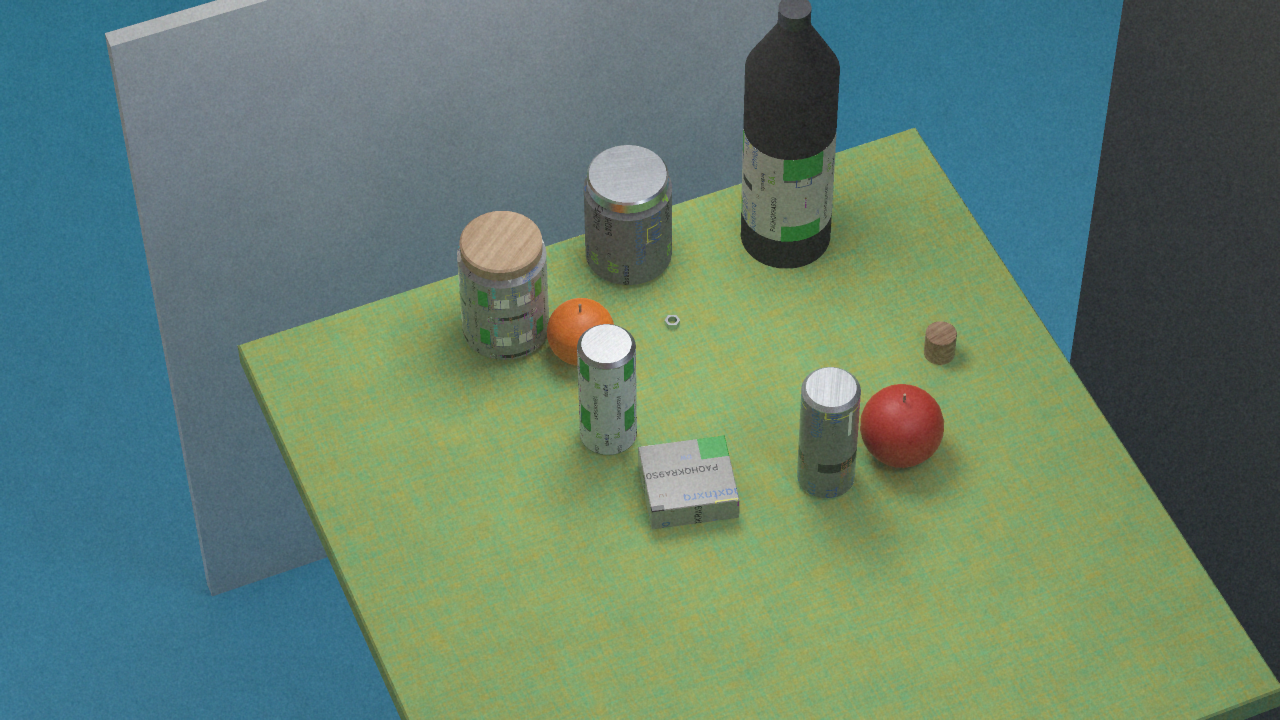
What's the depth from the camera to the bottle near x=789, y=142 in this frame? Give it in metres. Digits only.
3.08

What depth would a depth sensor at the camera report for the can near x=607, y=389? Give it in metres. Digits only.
2.99

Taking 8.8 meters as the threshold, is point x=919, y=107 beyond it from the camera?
no

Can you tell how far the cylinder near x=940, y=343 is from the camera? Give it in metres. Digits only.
3.12

